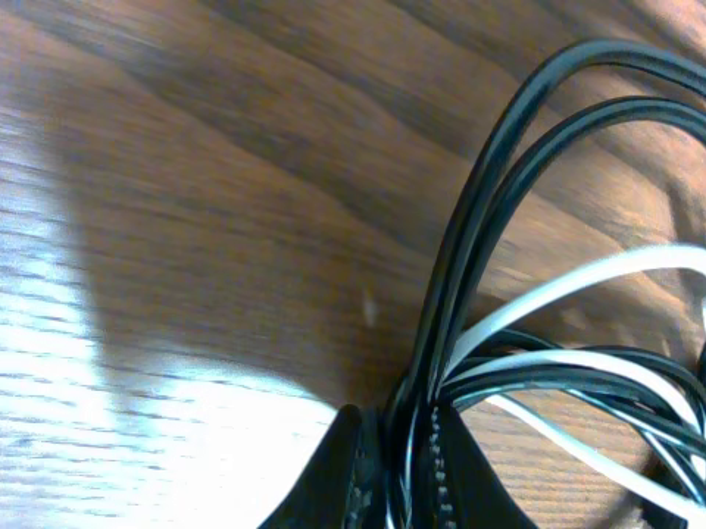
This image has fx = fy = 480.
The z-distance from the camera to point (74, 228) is 8.1 cm.
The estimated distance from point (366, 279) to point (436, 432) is 3.2 cm.
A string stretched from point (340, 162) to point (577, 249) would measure 5.7 cm.
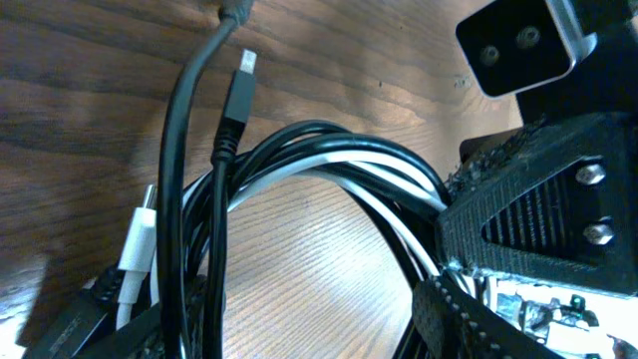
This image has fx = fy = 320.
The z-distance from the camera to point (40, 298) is 9.1 cm.
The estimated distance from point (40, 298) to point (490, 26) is 18.8 cm.
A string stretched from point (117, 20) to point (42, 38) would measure 2.1 cm.
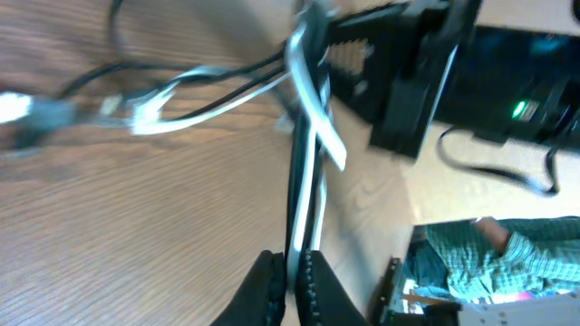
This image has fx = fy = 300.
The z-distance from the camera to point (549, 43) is 12.5 cm.
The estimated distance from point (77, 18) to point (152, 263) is 19.2 cm.
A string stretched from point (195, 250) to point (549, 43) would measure 27.0 cm.
